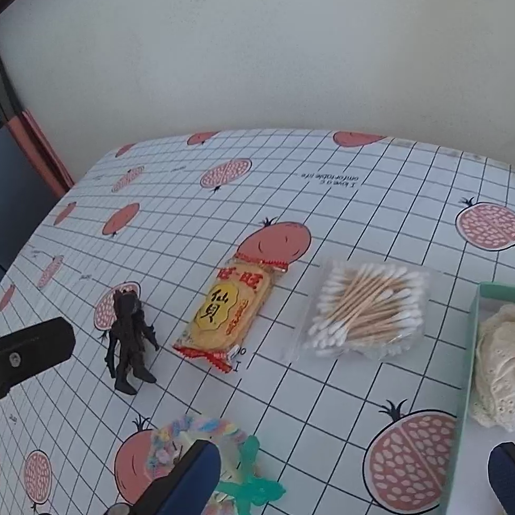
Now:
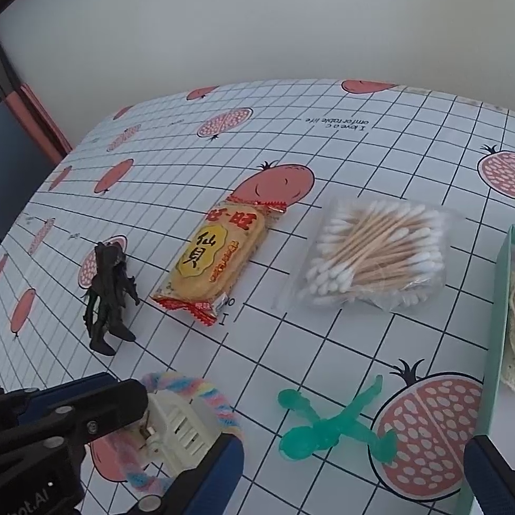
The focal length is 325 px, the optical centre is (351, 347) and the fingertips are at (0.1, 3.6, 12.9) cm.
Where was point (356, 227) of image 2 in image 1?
[349, 288]
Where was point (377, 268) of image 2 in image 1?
[367, 324]
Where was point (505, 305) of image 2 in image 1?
[472, 354]
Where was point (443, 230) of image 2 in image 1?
[422, 288]
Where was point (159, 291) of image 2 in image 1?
[179, 341]
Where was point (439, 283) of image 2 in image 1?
[419, 335]
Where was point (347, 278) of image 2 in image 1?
[342, 334]
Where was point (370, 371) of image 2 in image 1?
[362, 411]
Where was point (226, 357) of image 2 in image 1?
[241, 399]
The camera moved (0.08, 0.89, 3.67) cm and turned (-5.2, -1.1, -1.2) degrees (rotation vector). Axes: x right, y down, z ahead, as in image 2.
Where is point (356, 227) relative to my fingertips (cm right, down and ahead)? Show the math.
In image 1: (349, 288)
Lens distortion: too large to triangulate
Depth by eye ≈ 17.4 cm
Right of the camera ≈ 0.3 cm
Down from the camera ≈ -6.7 cm
From the fingertips = (right, down, depth) - fingertips = (0.3, -6.7, 17.4) - (0.1, 3.6, 12.9) = (0.2, -10.3, 4.5) cm
Between the fingers? no
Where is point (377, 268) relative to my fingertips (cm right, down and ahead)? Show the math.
In image 1: (367, 324)
Lens distortion: too large to triangulate
Depth by eye ≈ 16.3 cm
Right of the camera = (x - centre x) · depth / focal length = (377 - 351) · 16.3 / 325 = 1.3 cm
Down from the camera = (y - centre y) · depth / focal length = (268 - 347) · 16.3 / 325 = -4.0 cm
From the fingertips = (right, down, depth) - fingertips = (1.3, -4.0, 16.3) - (0.1, 3.6, 12.9) = (1.2, -7.6, 3.4) cm
Between the fingers? no
